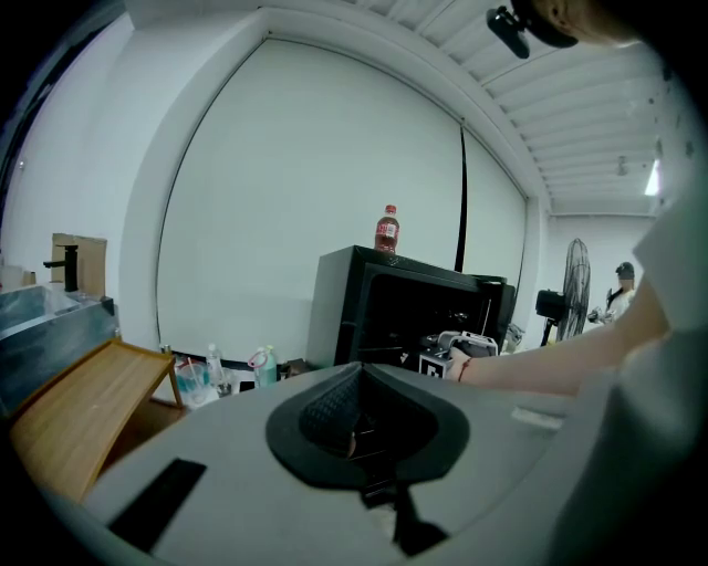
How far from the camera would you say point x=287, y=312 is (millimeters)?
709 millimeters
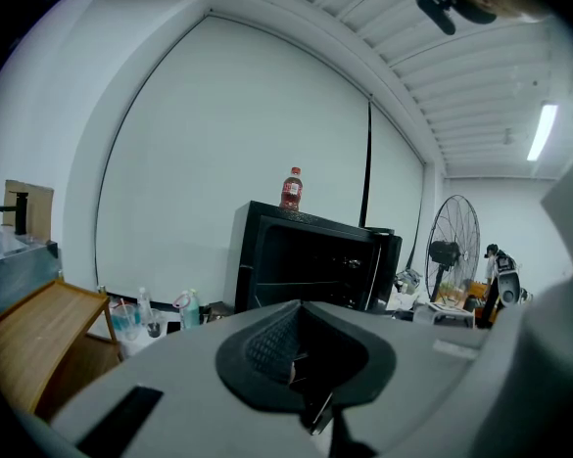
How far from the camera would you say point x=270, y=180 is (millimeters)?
815 millimeters
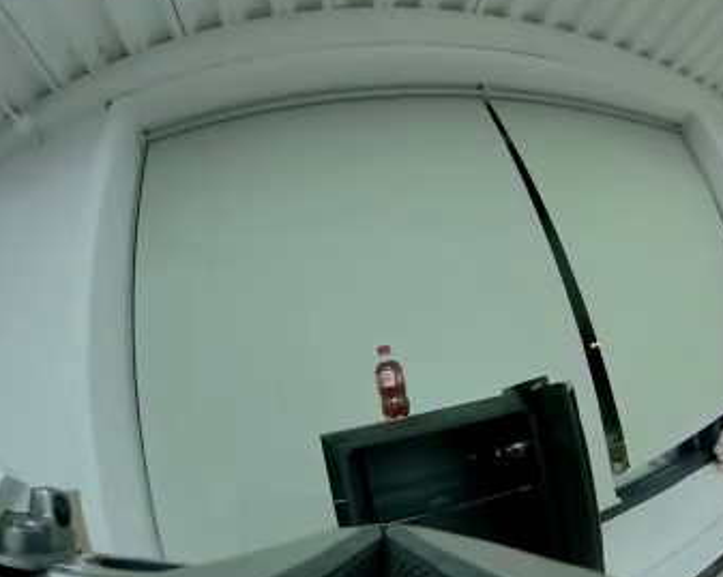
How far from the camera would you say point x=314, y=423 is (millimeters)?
982 millimeters
